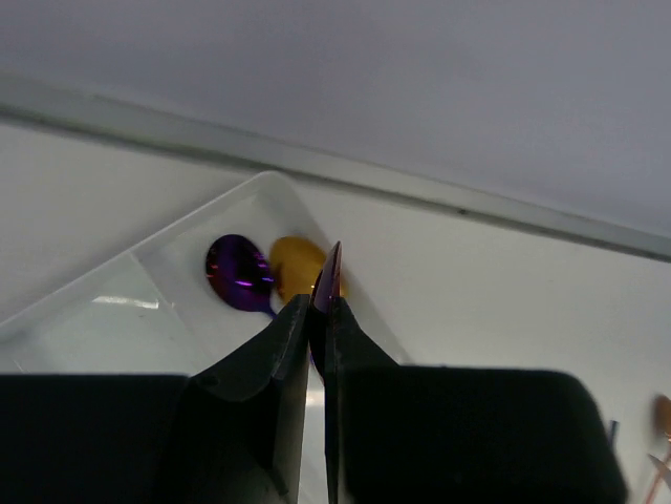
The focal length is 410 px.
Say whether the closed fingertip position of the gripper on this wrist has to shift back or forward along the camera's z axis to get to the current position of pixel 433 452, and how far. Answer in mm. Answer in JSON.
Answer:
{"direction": "back", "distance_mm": 117}

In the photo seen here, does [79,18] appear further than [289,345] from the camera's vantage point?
Yes

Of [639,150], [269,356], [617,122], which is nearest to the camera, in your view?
[269,356]

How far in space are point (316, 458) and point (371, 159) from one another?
0.214 m

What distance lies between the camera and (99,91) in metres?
0.245

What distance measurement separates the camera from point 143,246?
9.72 inches

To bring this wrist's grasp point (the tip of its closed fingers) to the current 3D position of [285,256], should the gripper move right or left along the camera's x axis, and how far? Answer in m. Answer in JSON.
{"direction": "left", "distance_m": 0.026}

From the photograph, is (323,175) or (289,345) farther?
(323,175)

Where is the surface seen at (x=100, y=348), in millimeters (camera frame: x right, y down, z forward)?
(-133, 52, 234)

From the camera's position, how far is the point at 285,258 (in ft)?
0.917

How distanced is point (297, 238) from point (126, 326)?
0.396ft

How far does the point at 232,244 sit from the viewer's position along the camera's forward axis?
0.853 feet

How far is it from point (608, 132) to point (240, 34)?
23.4cm

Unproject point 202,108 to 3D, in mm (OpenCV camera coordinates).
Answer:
(-81, -94, 257)

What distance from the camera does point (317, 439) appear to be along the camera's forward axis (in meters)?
0.269

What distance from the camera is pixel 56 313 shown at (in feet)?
0.753

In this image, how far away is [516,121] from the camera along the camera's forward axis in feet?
0.832

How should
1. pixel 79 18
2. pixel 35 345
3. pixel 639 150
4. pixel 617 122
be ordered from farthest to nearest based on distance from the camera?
pixel 639 150 → pixel 617 122 → pixel 35 345 → pixel 79 18

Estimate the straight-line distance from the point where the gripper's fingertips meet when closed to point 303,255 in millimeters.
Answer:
136

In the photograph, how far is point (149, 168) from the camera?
268mm

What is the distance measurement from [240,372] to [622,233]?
46.6cm

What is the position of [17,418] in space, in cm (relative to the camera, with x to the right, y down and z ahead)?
(-2.4, 1.2, 3.1)

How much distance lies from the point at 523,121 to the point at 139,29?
22.1 centimetres

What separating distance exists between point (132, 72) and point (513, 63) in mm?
205

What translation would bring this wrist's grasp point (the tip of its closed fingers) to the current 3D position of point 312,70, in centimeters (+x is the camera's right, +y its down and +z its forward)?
(-0.4, -11.7, 6.9)

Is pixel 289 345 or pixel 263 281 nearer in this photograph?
pixel 289 345

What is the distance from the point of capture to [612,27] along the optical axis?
186 mm
